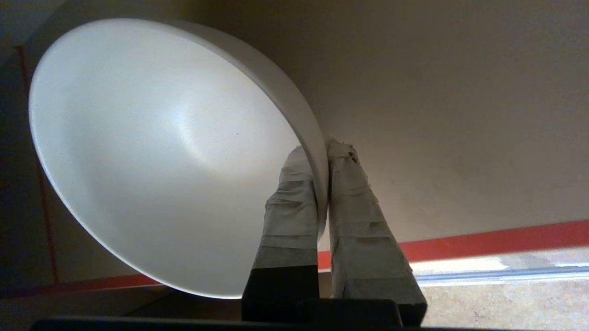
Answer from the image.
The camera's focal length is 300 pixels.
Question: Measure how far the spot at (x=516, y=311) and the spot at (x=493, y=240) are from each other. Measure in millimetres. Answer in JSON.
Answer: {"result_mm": 521}

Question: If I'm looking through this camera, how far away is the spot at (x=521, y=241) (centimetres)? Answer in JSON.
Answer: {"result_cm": 11.7}

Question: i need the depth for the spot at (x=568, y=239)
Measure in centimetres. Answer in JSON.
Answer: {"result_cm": 10.9}

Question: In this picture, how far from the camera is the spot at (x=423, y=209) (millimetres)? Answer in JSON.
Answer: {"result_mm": 138}

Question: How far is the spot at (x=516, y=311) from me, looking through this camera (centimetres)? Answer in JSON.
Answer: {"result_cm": 49.7}

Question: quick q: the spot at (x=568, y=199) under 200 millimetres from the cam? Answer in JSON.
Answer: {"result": true}

